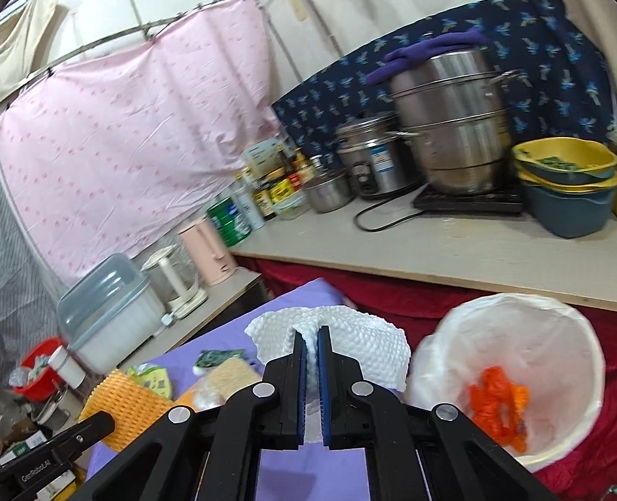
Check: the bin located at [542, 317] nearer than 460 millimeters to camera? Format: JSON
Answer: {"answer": true}
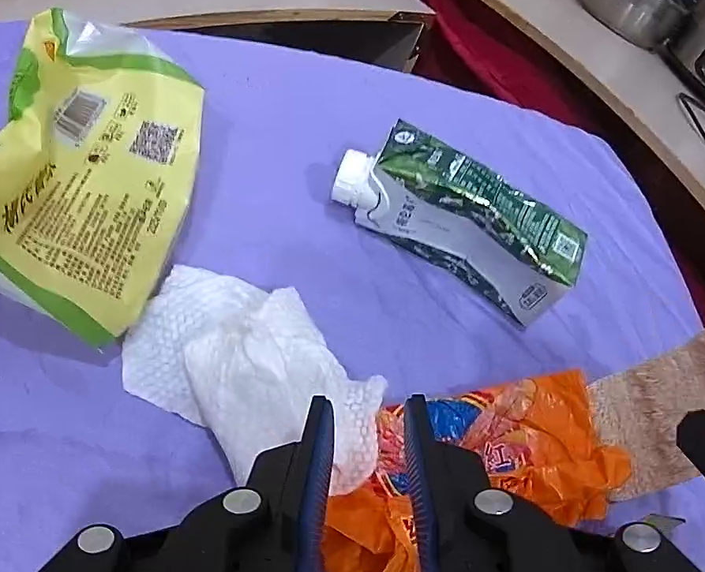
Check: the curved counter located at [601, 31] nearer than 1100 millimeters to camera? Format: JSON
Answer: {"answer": true}
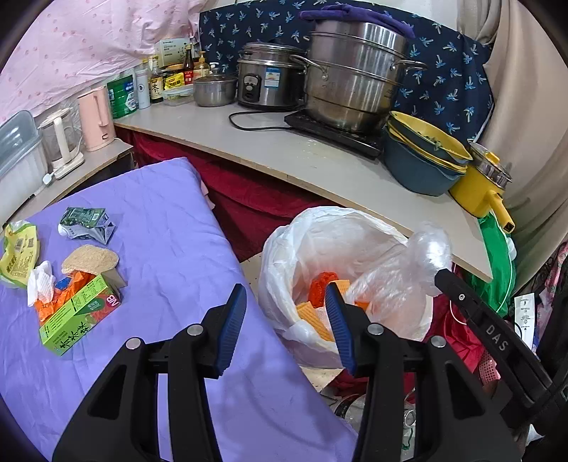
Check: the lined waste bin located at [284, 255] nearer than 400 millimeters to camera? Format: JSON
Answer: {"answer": true}
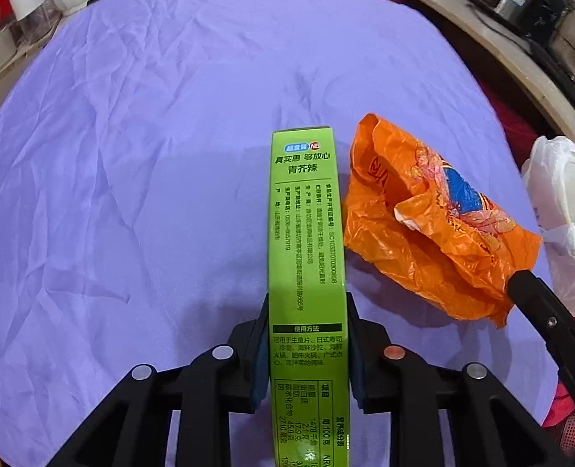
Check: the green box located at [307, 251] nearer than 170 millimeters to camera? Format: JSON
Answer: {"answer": true}
